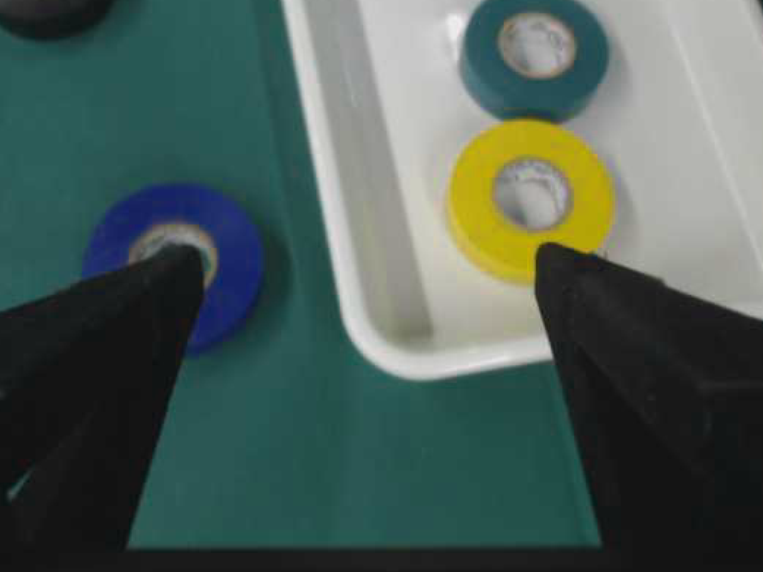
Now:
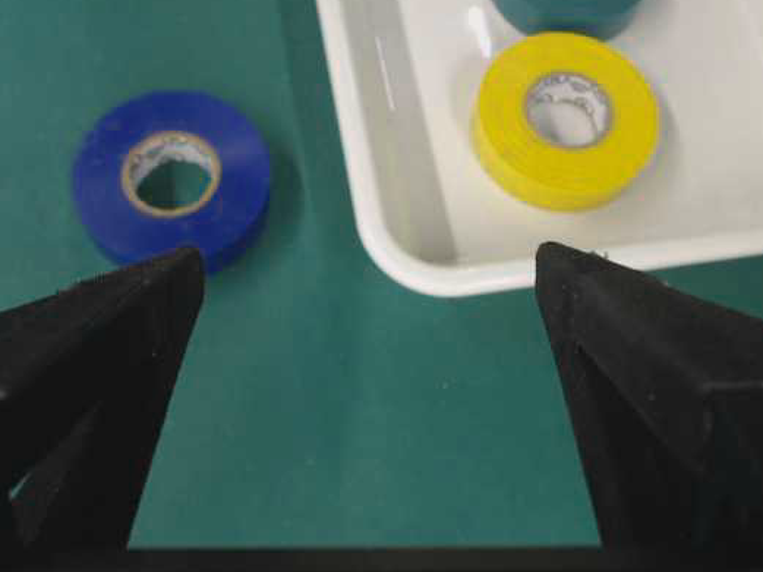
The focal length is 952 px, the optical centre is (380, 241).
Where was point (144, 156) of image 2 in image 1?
[148, 245]
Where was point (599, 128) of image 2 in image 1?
[560, 210]
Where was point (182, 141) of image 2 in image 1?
[182, 230]
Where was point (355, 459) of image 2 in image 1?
[344, 523]
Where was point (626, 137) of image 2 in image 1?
[584, 219]
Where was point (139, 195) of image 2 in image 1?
hidden
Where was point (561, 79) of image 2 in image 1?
[525, 164]
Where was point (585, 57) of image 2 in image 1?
[547, 144]
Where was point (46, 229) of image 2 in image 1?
hidden
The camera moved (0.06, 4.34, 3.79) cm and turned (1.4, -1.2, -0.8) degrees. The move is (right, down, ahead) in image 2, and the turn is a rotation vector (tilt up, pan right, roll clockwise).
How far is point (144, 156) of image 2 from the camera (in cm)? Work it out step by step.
Same point in image 1: (148, 245)
Lens distortion: small
With the camera's turn undone = (148, 245) rotated by (-1.4, 1.2, 0.8) degrees = (169, 265)
Parallax in y = 265 - 156 = 109 px
Pixels from centre = 265 - 241 = 24 px
Depth = (focal length * move down - pixels from centre * move ahead) / parallax = (952 * 4.34 - 24 * 3.79) / 109 = (4131.68 - 90.96) / 109 = 4040.72 / 109 = 37.1 cm
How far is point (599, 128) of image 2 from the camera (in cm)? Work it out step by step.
Same point in image 1: (560, 210)
Lens distortion: small
With the camera's turn undone = (560, 210) rotated by (-1.4, 1.2, 0.8) degrees = (581, 236)
Parallax in y = 236 - 128 = 108 px
Pixels from centre = 236 - 241 = -5 px
Depth = (focal length * move down - pixels from centre * move ahead) / parallax = (952 * 4.34 - (-5) * 3.79) / 108 = (4131.68 - (-18.95)) / 108 = 4150.63 / 108 = 38.4 cm
